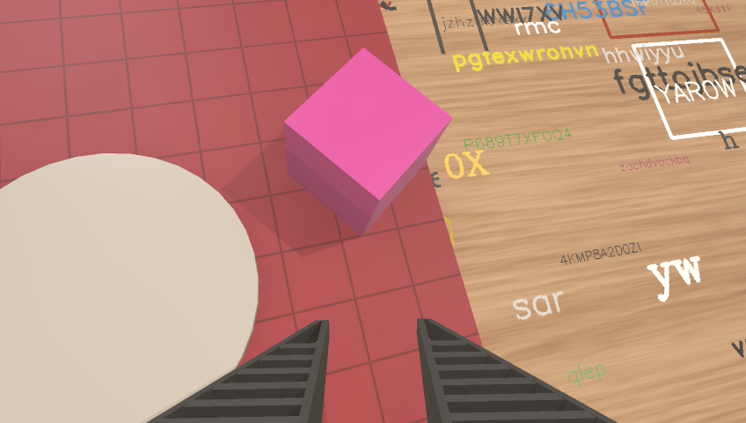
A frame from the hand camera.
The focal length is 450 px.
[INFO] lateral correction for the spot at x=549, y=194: right
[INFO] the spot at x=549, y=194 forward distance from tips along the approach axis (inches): 3
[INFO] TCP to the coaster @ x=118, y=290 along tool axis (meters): 0.03
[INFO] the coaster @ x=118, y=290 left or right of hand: left
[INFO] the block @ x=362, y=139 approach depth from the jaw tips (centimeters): 4
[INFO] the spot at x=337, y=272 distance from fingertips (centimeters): 5
